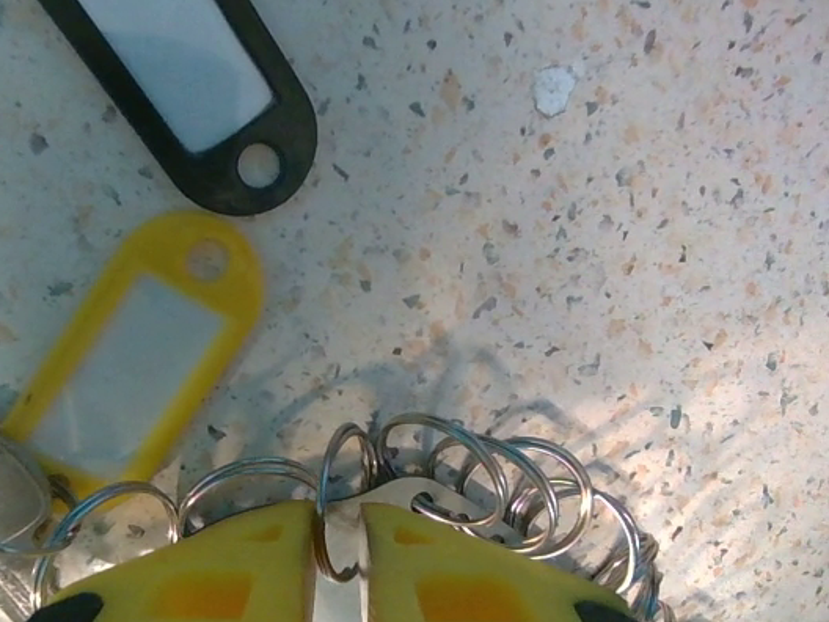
Could you tell me whether the yellow tag at 170,311 would fit into a gap 1cm wide?
(A) Yes
(B) No
=> B
Give me a length estimate for the yellow tag at 170,311.
(A) 2.0cm
(B) 4.3cm
=> B
Find the depth of the yellow tag at 170,311.
(A) 8.7cm
(B) 6.1cm
=> A
